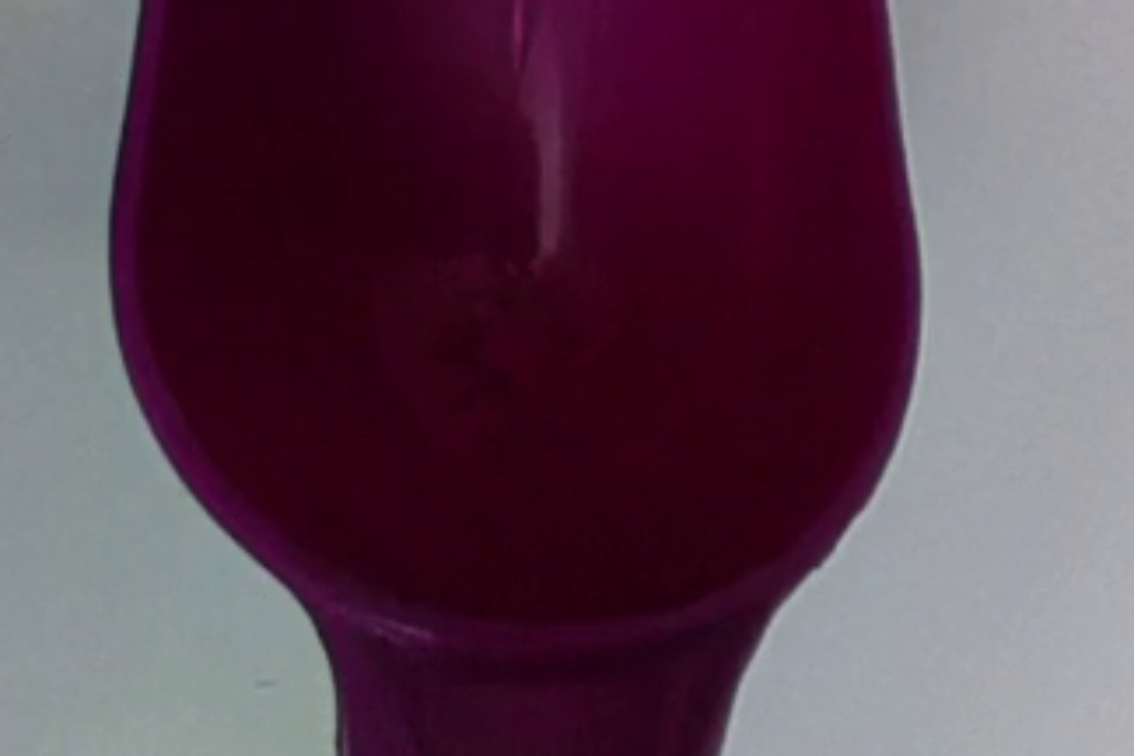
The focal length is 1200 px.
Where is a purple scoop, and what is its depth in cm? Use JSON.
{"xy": [519, 246], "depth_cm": 10.5}
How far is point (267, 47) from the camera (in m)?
0.096
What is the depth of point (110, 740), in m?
0.377
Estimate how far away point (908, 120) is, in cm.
44.1
